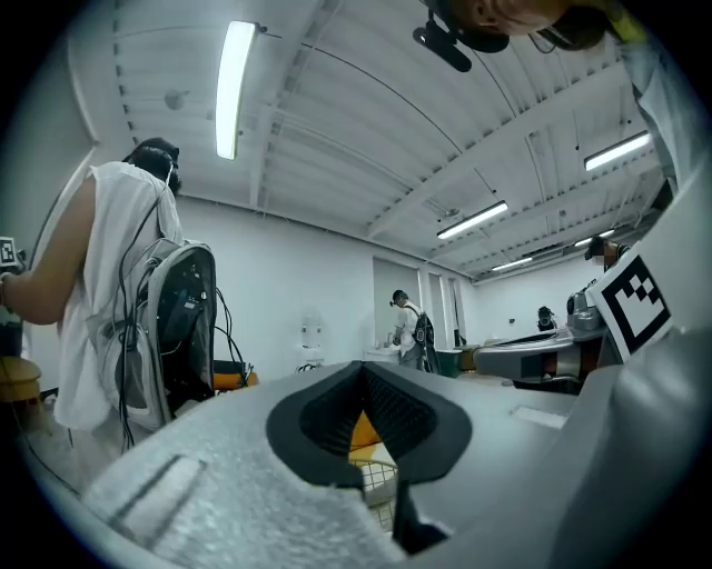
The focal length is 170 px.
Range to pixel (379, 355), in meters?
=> Pixel (379, 355) sits about 2.282 meters away.
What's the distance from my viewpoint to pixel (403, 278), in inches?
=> The depth is 139.7 inches.
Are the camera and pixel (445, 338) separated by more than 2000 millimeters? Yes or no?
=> Yes.
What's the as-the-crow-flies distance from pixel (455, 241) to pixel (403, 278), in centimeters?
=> 145.2 centimeters
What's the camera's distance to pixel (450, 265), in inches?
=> Estimated at 173.9 inches.
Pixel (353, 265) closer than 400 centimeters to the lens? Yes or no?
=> Yes.
